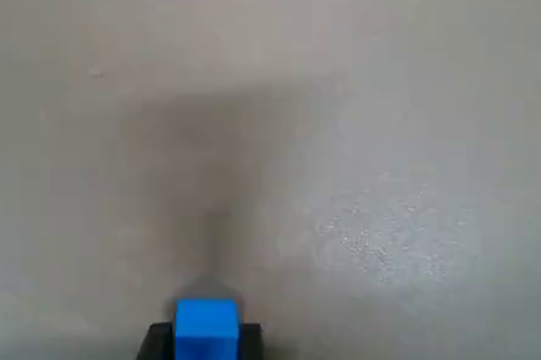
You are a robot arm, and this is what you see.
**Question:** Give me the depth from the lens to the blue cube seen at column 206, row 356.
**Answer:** 0.133 m

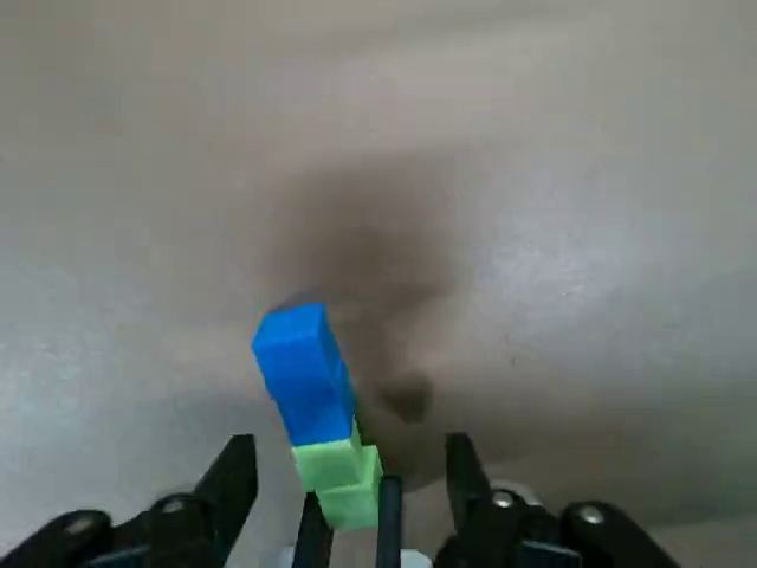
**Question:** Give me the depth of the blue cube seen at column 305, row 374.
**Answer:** 0.121 m

